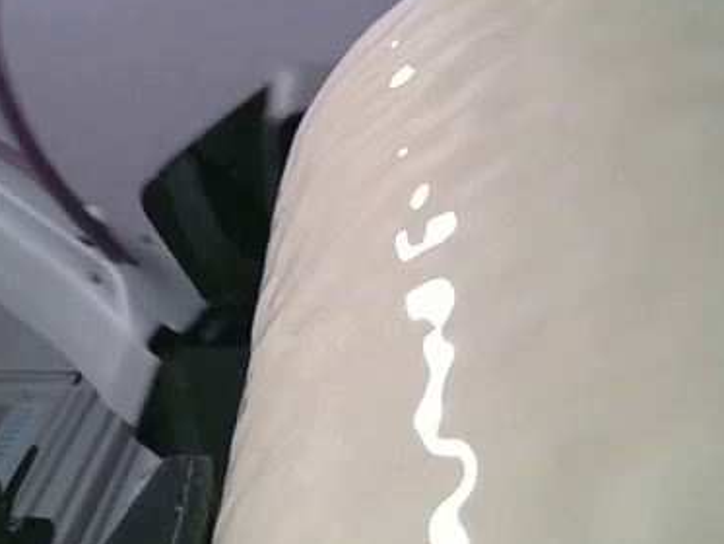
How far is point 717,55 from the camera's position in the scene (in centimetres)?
8.2

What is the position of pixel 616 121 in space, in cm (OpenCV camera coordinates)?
(2.3, -1.4, 8.0)

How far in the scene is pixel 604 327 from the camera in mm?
68

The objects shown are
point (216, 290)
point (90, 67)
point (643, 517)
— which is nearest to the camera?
point (643, 517)

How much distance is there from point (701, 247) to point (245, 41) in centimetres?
66.7

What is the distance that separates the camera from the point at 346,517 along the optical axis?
0.067 meters

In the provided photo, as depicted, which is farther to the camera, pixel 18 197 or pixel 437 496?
pixel 18 197

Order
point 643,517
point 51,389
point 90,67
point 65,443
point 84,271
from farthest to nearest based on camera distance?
point 51,389 → point 65,443 → point 90,67 → point 84,271 → point 643,517

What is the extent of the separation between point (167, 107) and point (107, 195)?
0.116 meters

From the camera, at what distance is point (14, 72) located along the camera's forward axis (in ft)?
2.384

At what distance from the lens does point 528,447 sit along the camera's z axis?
64 millimetres

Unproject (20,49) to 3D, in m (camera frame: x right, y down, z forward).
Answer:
(-0.312, -0.202, 0.715)

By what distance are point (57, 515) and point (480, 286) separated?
0.736 m

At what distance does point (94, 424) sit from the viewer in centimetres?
81.9

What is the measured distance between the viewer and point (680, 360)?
0.065 m

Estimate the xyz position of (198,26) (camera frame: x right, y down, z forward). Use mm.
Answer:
(-141, -211, 691)

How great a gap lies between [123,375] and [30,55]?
1.643 feet

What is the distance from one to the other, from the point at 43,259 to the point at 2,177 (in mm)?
47

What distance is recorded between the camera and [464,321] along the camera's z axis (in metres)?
0.073

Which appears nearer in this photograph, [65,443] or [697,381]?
[697,381]

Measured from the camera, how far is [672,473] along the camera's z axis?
60 mm

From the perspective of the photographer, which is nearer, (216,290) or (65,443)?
(216,290)
